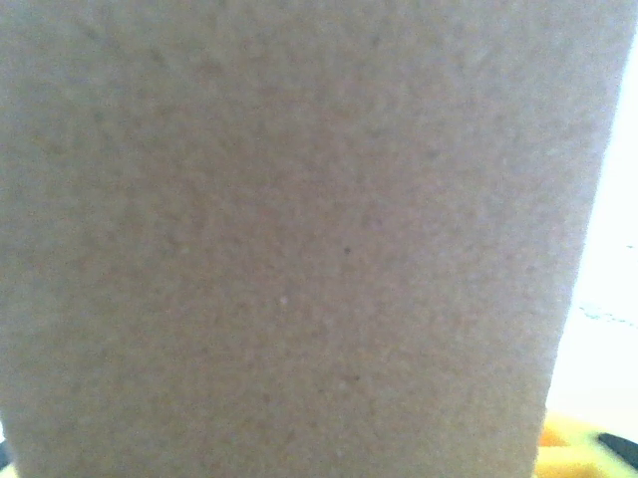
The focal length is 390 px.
How far does the point at (607, 243) lie from the point of view of this shot?
Options: 3 in | 5 in
5 in
How far does the point at (612, 413) lie from the point of view of this shot?
Options: 1 in | 6 in | 3 in | 11 in
6 in
How far does the point at (627, 182) lie from the point of view of this shot?
Options: 4 in | 2 in
4 in
